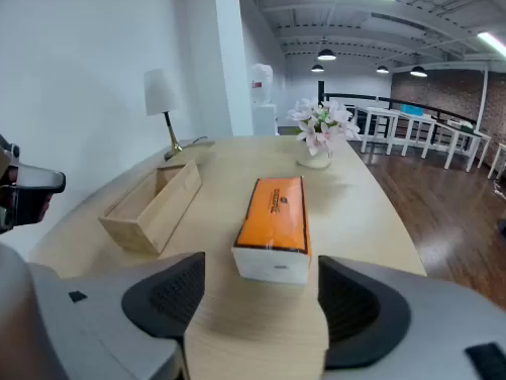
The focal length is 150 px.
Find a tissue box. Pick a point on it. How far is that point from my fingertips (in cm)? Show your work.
Where the fingertips would meet: at (255, 254), depth ≈ 10.7 cm
Tissue box: at (274, 227), depth ≈ 17.3 cm
Ahead = object depth - fingertip depth = 17.3 - 10.7 = 6.6 cm
Right of the fingertips ≈ 1.8 cm
Down from the fingertips ≈ 0.0 cm
Straight-line distance = √(ahead² + right² + down²) = √(6.6² + 1.8² + 0.0²) = 6.8 cm
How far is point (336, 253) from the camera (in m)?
0.212
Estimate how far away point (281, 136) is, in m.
0.762
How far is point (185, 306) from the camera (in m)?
0.060
